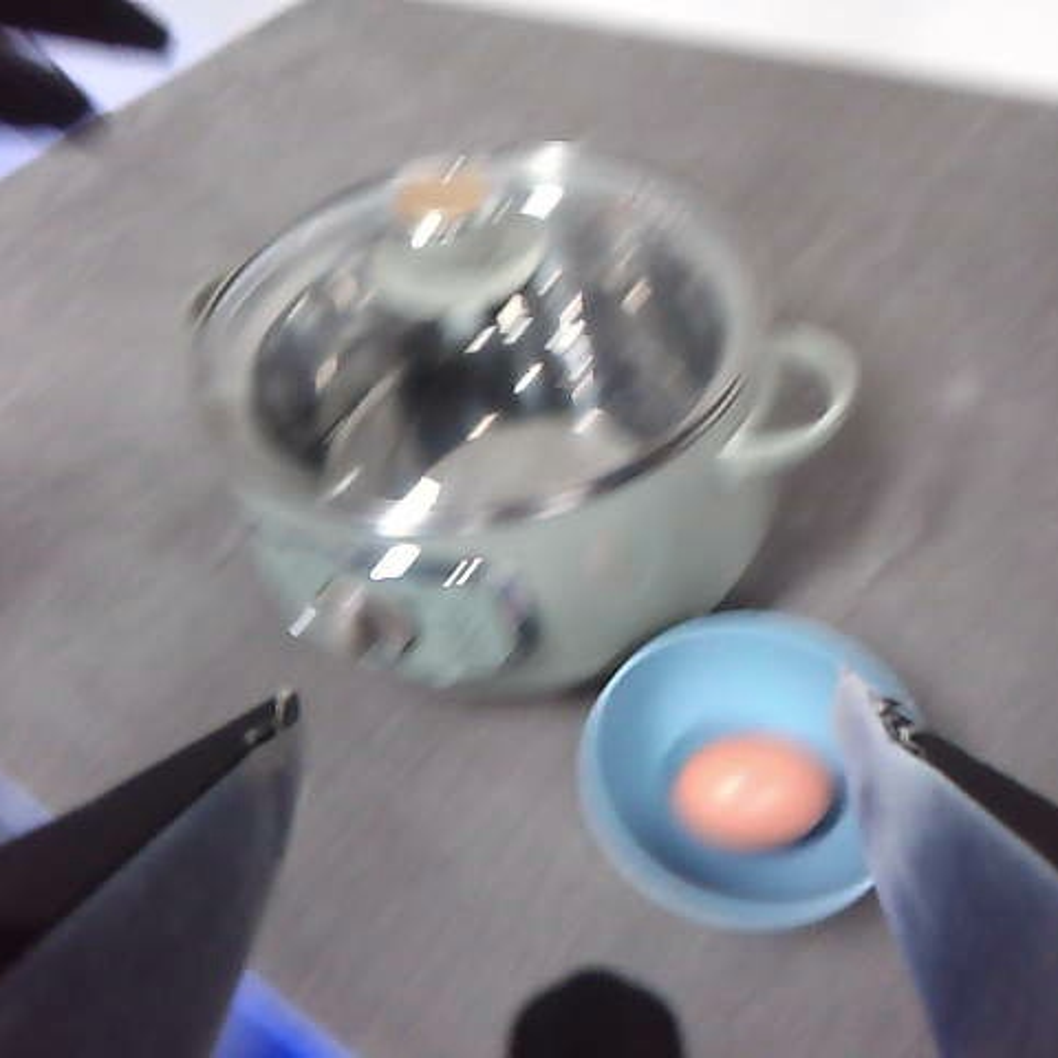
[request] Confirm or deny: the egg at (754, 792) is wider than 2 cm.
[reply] yes
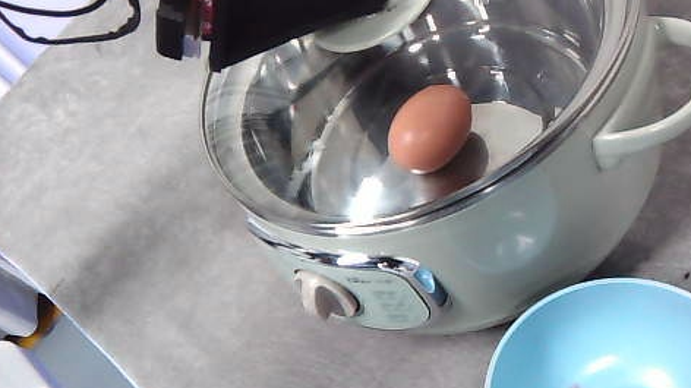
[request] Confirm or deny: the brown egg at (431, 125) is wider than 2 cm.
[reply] yes
